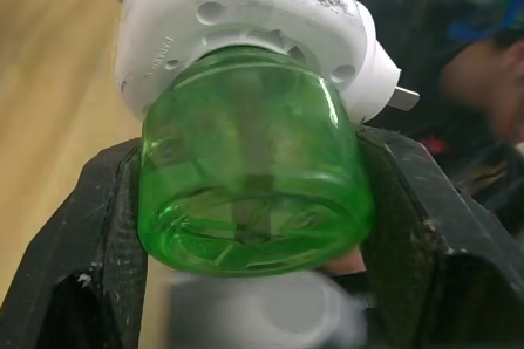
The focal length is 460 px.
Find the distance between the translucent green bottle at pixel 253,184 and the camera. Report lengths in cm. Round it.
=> approximately 7cm
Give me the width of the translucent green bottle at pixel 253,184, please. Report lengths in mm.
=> approximately 38mm
